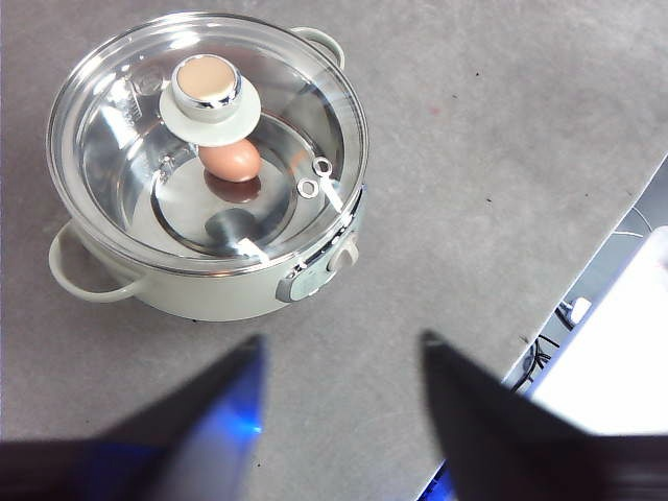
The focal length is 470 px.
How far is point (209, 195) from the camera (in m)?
0.47
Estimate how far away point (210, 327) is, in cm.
44.8
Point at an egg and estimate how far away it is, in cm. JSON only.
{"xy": [231, 160], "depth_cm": 39.2}
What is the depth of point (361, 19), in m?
0.63
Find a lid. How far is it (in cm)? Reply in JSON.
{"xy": [126, 156], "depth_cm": 42.0}
